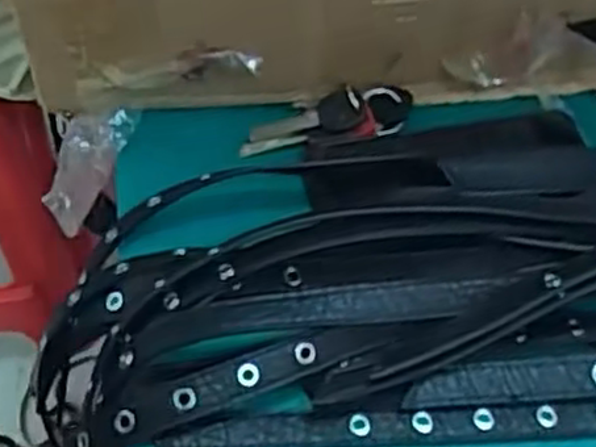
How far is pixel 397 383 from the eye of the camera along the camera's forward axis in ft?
1.374

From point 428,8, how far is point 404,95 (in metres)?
0.071

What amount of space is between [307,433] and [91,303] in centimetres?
13.1

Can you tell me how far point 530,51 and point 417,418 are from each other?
22.1 cm

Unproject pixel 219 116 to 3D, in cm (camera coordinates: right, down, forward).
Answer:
(-4.9, -6.7, 53.5)

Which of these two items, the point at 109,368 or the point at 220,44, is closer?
the point at 109,368

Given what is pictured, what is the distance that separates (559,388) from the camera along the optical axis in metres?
0.423

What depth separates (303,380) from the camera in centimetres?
42.0

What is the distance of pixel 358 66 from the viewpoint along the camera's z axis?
51.3 cm

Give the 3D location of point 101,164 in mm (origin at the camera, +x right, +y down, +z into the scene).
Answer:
(-117, -36, 523)

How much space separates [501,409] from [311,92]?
218mm

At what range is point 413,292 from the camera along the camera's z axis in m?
0.427

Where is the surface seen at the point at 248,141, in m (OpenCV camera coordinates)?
(-0.030, -0.049, 0.515)

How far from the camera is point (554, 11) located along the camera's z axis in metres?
0.491

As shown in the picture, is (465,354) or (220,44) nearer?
(465,354)

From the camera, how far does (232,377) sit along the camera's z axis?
16.16 inches

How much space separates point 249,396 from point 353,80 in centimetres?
20.7

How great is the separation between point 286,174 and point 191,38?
0.306 ft

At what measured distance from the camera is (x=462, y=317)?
43.0cm

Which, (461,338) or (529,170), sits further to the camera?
(529,170)

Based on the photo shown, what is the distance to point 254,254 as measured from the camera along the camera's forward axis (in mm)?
428
